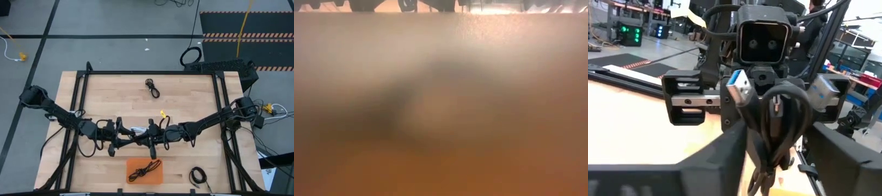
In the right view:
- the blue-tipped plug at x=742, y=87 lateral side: Left
